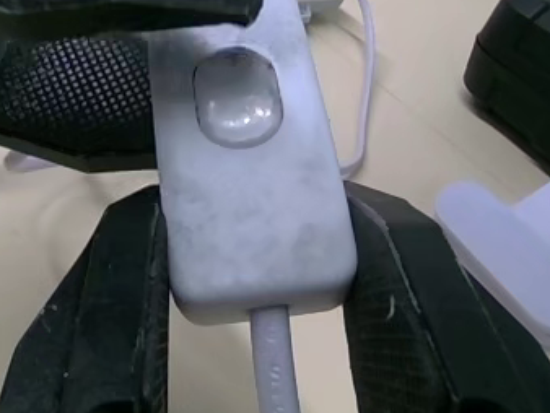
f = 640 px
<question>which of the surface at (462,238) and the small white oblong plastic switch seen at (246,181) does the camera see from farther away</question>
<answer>surface at (462,238)</answer>
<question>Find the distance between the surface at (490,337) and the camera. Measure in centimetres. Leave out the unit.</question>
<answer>6.8</answer>
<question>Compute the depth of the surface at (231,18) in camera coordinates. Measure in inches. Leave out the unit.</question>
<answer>3.6</answer>
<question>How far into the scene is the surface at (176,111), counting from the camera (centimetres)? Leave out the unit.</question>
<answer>8.8</answer>
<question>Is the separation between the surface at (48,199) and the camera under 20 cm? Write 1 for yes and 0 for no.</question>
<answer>0</answer>
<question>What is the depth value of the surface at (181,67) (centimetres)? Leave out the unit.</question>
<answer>8.9</answer>
